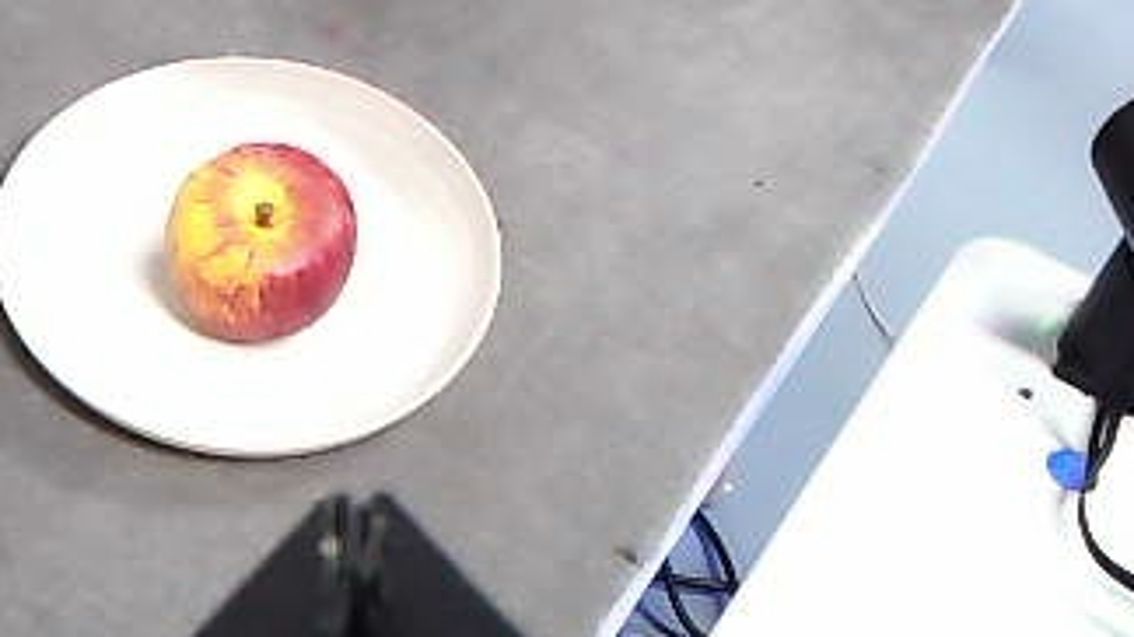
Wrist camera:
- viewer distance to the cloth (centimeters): not in this picture
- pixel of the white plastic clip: no white plastic clip visible
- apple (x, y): [260, 243]
